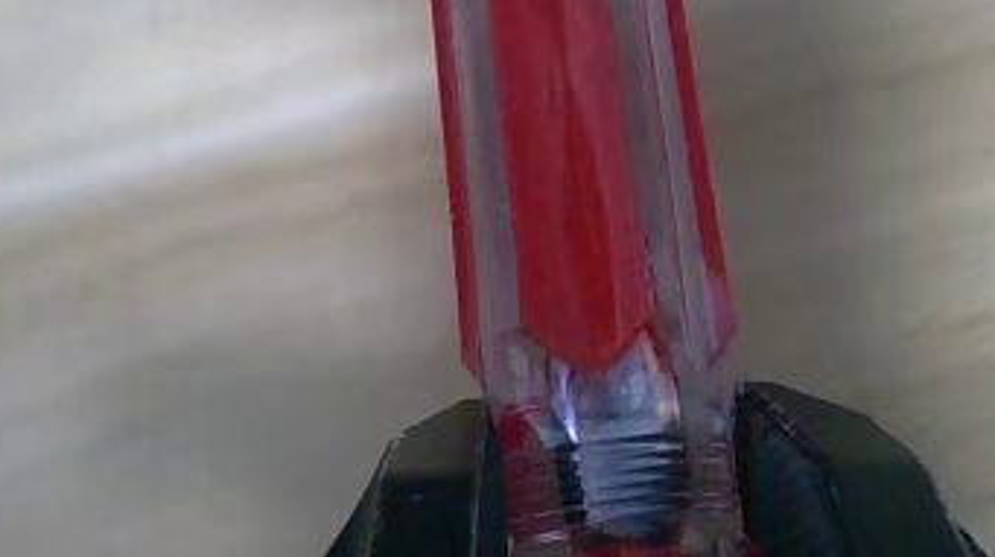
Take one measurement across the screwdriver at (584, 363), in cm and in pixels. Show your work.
Real size ~ 2.1 cm
Opposite edges: (473, 374), (725, 351)
Size in pixels = sqrt((725 - 473)**2 + (374 - 351)**2) = 253 px
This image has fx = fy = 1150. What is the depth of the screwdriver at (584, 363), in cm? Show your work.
Depth = focal length * real size / size in pixels = 1150 * 2.1 / 253 = 9.5 cm
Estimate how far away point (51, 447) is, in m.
0.118
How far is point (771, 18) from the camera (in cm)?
11.4
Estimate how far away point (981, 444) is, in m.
0.106
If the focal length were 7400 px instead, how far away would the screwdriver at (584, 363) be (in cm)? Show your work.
Depth = focal length * real size / size in pixels = 7400 * 2.1 / 253 = 61.4 cm
